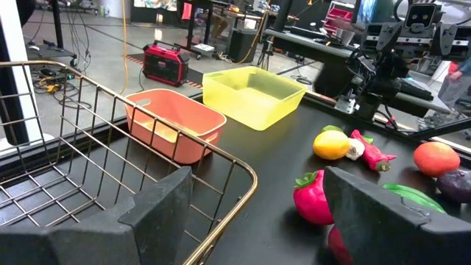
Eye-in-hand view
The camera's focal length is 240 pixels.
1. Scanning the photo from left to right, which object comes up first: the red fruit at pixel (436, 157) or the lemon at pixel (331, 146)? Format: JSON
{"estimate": "the lemon"}
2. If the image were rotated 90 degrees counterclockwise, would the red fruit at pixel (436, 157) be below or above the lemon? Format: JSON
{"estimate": "above"}
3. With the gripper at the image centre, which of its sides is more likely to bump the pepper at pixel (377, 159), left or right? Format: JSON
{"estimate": "right"}
